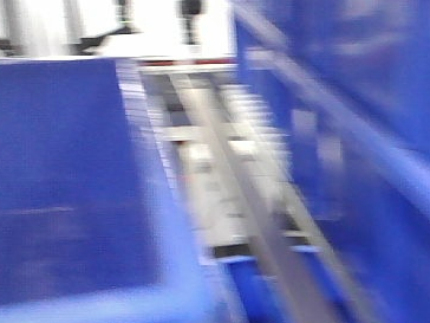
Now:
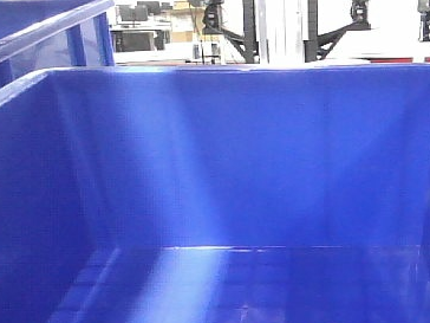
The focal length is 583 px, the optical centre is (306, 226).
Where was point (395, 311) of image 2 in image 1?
[107, 243]
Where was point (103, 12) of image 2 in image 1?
out of view
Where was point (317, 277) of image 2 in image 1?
[46, 229]
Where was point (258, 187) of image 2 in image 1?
out of view
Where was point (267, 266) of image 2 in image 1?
[3, 226]
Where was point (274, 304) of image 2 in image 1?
[7, 251]
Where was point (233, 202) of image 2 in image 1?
out of view
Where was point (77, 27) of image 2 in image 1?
out of view
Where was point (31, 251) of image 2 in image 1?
out of view
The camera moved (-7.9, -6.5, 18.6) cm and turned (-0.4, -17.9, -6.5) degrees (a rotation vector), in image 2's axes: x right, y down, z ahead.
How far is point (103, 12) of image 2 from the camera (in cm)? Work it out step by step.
Match in image 1: out of view, so can't triangulate
Estimated depth ≈ 85.1 cm
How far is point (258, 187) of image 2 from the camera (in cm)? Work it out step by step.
Match in image 1: out of view, so can't triangulate
Estimated depth ≈ 52.0 cm
